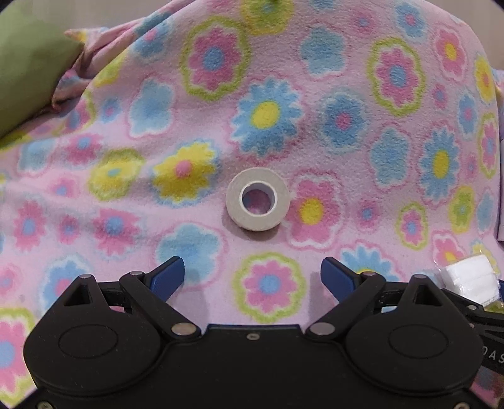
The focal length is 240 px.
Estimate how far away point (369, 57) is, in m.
0.170
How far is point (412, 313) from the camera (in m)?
0.057
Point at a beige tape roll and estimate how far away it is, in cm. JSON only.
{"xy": [263, 179], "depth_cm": 18.0}
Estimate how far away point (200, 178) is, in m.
0.191
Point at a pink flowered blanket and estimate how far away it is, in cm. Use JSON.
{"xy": [368, 103], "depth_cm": 18.2}
